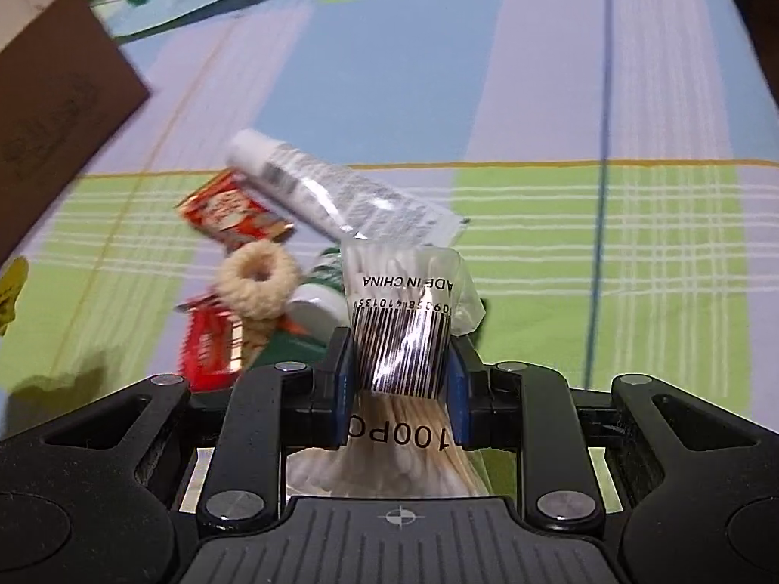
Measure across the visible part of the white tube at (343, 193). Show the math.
Physical span ≈ 3.7 cm
Edge pixels: (327, 234), (353, 170)
Span in the image = √((353 - 327)² + (234 - 170)²) = 69 px
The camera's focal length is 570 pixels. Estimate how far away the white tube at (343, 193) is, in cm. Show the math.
Distance from the camera = focal length · physical span / span in the image = 570 · 3.7 / 69 = 30.6 cm
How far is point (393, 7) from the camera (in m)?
0.402
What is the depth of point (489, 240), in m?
0.274
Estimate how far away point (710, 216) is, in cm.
24.9
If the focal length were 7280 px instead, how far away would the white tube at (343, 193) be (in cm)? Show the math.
Distance from the camera = focal length · physical span / span in the image = 7280 · 3.7 / 69 = 390.4 cm
